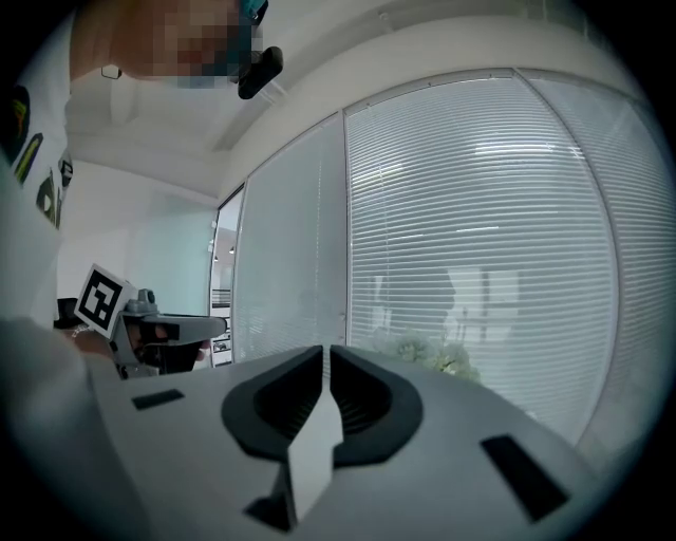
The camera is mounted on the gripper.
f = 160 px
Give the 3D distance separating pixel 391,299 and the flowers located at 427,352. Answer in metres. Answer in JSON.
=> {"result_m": 0.22}
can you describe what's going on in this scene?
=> a grey gripper with black jaws fills the bottom of a wide fisheye view of an indoor room. a person in white stands on the left near a second grey device with a black-and-white square marker, and part of them is pixelated. behind them are glass panels with white blinds, with some pale flowers in front.
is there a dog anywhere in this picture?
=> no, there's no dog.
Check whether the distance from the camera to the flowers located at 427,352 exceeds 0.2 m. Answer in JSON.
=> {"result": true}
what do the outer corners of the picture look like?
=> the corners are dark and blacked out, like a fisheye lens vignette.
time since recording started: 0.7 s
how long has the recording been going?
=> it's been going for 0.7 seconds.
